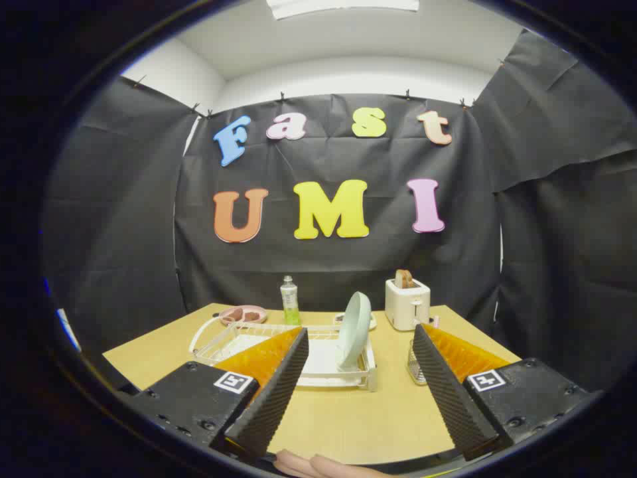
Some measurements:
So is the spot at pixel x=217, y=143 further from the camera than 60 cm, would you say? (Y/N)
Y
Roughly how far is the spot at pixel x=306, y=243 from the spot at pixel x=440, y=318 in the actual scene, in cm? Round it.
68 cm
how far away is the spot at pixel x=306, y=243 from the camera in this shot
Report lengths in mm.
988 mm
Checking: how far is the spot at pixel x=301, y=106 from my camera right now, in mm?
1016 mm
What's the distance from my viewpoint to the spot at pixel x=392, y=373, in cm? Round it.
38 cm
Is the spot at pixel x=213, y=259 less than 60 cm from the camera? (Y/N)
N
